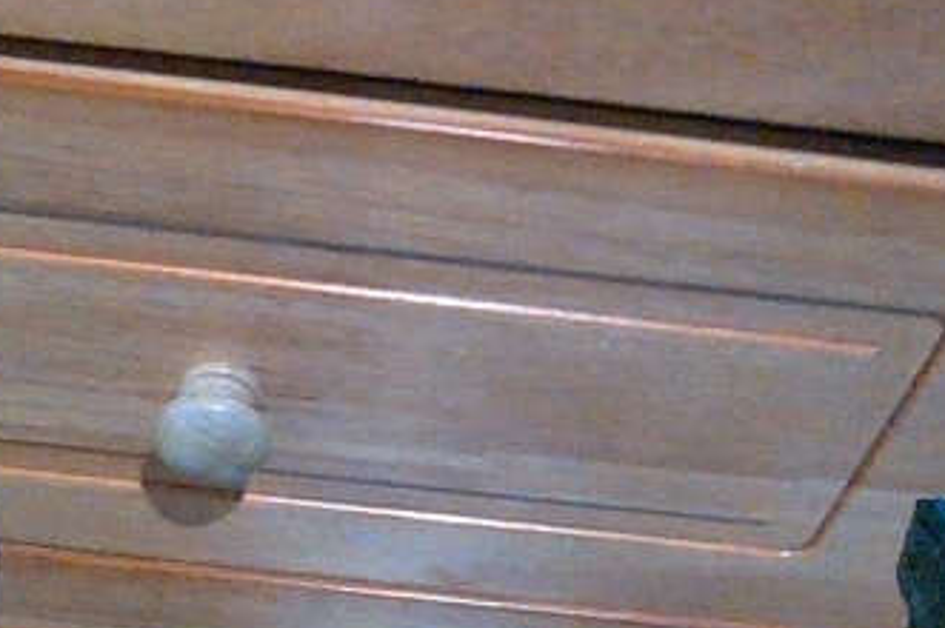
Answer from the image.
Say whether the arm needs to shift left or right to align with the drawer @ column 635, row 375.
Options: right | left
right
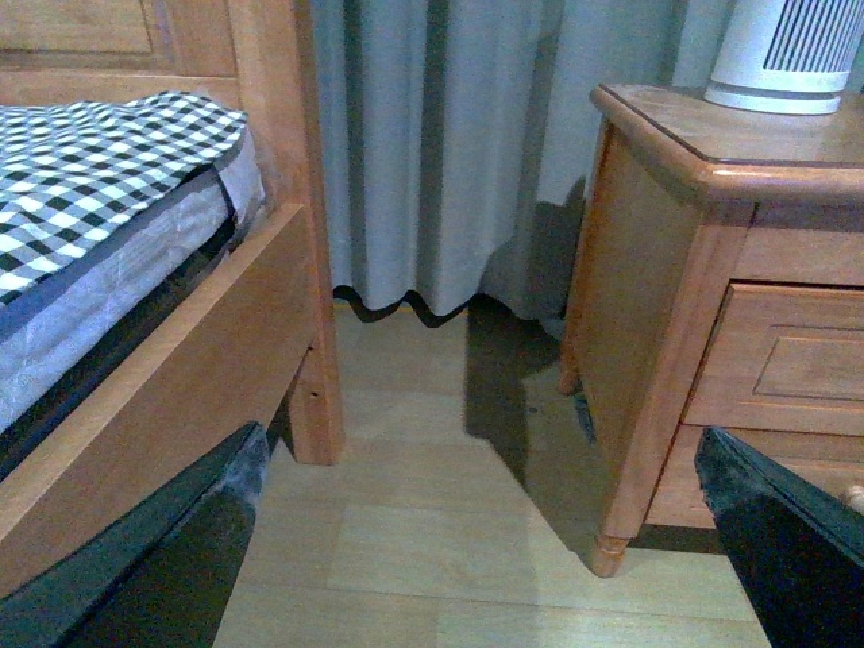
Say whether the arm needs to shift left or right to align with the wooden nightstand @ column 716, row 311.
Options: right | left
right
